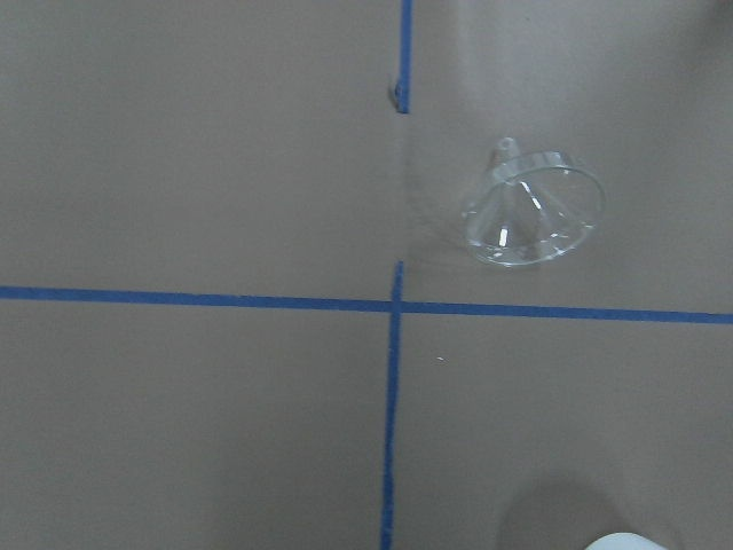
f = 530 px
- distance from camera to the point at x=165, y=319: 42.6 cm
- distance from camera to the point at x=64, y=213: 42.6 cm
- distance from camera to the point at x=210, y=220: 44.1 cm
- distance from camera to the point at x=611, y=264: 48.6 cm
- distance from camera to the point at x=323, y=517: 42.3 cm
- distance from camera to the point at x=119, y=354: 41.8 cm
